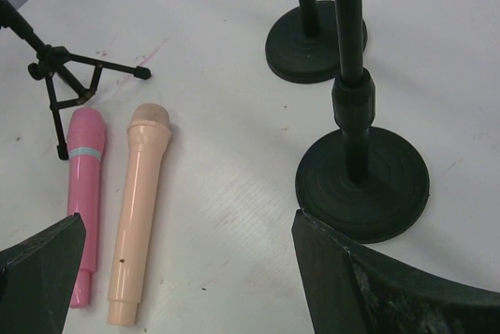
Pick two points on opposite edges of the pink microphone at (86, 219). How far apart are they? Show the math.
Physical size: about 23.2 cm
Edge pixels: (86, 108), (86, 306)
Size in the image = 306 - 108 = 198 px
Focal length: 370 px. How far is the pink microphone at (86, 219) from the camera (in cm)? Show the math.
Depth = focal length * physical size / size in the image = 370 * 23.2 / 198 = 43.4 cm
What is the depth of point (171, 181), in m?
0.407
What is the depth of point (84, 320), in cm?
37.1
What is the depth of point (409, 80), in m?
0.356
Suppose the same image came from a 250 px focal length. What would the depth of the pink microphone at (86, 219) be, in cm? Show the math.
Depth = focal length * physical size / size in the image = 250 * 23.2 / 198 = 29.3 cm
